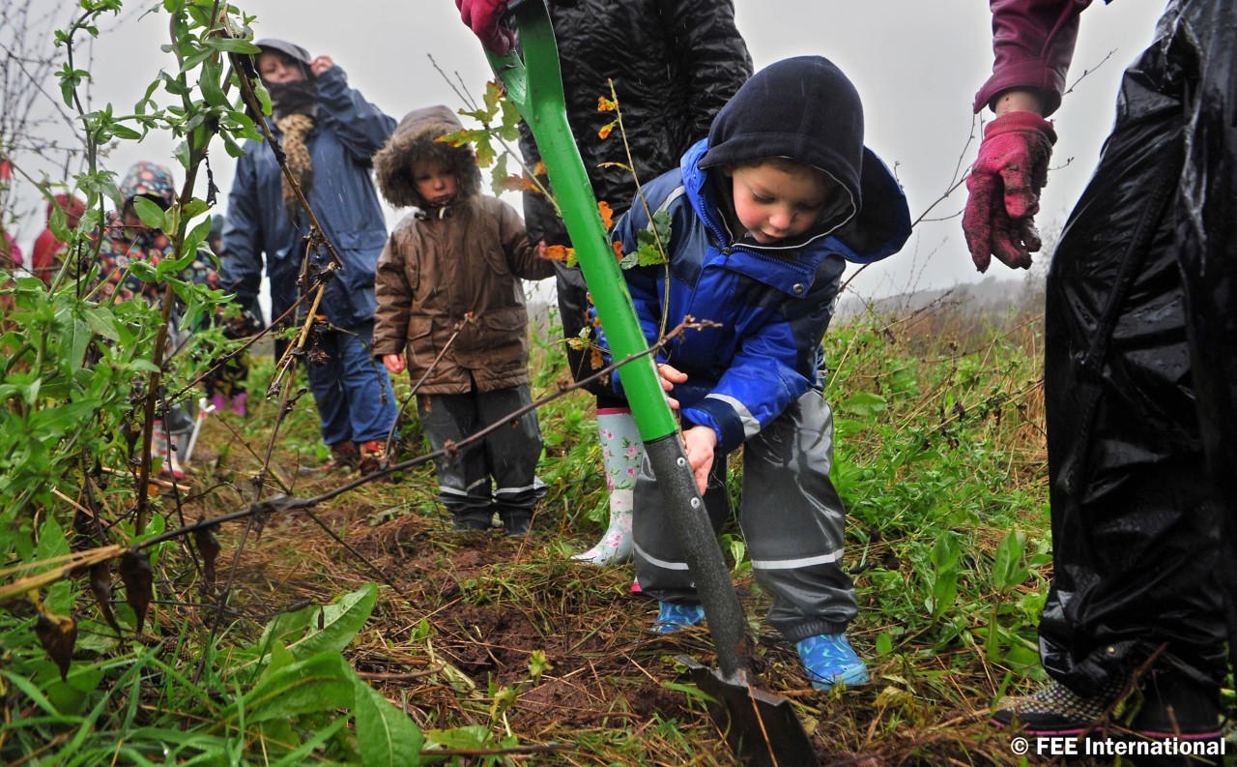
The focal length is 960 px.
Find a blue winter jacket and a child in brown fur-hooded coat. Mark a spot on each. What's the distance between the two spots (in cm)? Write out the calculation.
Blue winter jacket: pixel (750, 296), depth ≈ 135.0 cm
Child in brown fur-hooded coat: pixel (463, 296), depth ≈ 204.1 cm
Gap in the image plane ≈ 51.9 cm
Depth gap = 204.1 - 135.0 = 69.1 cm
Total distance = √(gap in the image plane² + depth gap²) = √(51.9² + 69.1²) = 86.4 cm
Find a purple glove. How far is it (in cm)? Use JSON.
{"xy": [1007, 190], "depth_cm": 118.2}
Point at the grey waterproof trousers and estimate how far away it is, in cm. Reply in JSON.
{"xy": [765, 523], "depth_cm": 134.2}
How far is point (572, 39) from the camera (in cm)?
163.4
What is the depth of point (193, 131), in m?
0.976
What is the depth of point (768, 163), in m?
1.272
